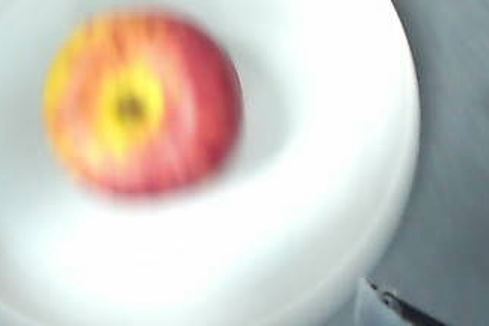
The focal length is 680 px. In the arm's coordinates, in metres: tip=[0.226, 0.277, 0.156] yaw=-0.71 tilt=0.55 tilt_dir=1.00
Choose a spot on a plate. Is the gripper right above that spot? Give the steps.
Plate: at (180, 286)
Where the gripper would land: (171, 291)
Error right in the image: about 0.003 m
Error up in the image: about 0.003 m
Image right, in the arm's axes = (cos(yaw), sin(yaw)) = (cos(-0.71), sin(-0.71)) = (0.758, -0.652)
Image up, in the arm's axes = (-sin(yaw), cos(yaw)) = (0.652, 0.758)
Move = error right * image right + error up * image up = 0.003 * (0.758, -0.652) + 0.003 * (0.652, 0.758) = (0.004, 0.000) m
New position = tip + move = (0.226, 0.277) + (0.004, 0.000) = (0.230, 0.277) m
Distance to move = sqrt(0.004^2 + 0.000^2) = 0.004 m
Lined up (within 0.02 m)? 0.004 < 0.02, so yes
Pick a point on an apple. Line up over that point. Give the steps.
Apple: at (142, 92)
Where the gripper would land: (171, 291)
Error right in the image: about -0.008 m
Error up in the image: about 0.064 m
Image right, in the arm's axes = (cos(yaw), sin(yaw)) = (cos(-0.71), sin(-0.71)) = (0.758, -0.652)
Image up, in the arm's axes = (-sin(yaw), cos(yaw)) = (0.652, 0.758)
Move = error right * image right + error up * image up = -0.008 * (0.758, -0.652) + 0.064 * (0.652, 0.758) = (0.036, 0.054) m
New position = tip + move = (0.226, 0.277) + (0.036, 0.054) = (0.262, 0.331) m
Distance to move = sqrt(0.036^2 + 0.054^2) = 0.065 m
Already lined up (within 0.02 m)? 0.065 >= 0.02, so no
